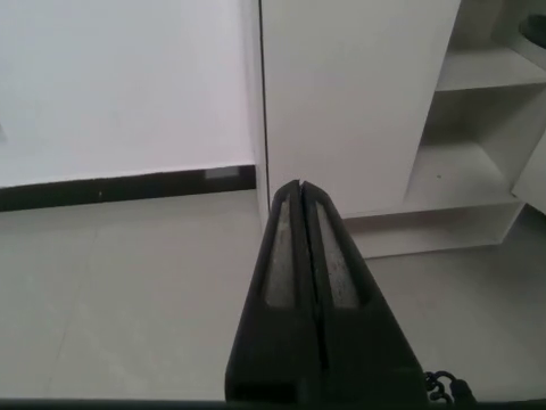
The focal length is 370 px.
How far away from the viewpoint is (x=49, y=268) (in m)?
0.819

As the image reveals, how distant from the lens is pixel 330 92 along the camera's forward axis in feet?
1.838

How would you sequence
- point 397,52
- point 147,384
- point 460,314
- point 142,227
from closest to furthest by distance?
1. point 397,52
2. point 147,384
3. point 460,314
4. point 142,227

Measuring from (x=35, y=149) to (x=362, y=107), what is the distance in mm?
748

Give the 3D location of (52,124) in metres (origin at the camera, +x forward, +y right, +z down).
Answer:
(0.823, -0.499, -0.181)

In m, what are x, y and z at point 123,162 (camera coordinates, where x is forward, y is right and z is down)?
(0.906, -0.372, -0.105)

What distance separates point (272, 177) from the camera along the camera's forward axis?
2.113 ft

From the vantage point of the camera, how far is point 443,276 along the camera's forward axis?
82.4cm

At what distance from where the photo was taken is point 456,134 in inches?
36.13

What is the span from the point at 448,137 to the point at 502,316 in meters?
0.428

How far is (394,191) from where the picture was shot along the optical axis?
0.716 meters

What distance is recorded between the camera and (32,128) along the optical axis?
2.691ft

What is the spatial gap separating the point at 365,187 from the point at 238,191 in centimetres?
39.0

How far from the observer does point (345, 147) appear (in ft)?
2.064

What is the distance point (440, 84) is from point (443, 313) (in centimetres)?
45.2

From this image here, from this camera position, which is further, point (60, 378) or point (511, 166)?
point (511, 166)

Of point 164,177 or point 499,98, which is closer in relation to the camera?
point 499,98

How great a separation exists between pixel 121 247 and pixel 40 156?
0.956 feet

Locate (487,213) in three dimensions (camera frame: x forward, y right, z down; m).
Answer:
(0.872, 0.505, 0.020)

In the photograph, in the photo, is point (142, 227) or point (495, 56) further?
point (142, 227)

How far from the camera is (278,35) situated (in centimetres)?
49.5

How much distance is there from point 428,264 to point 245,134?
52.7 cm

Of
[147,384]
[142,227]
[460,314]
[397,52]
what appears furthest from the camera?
[142,227]
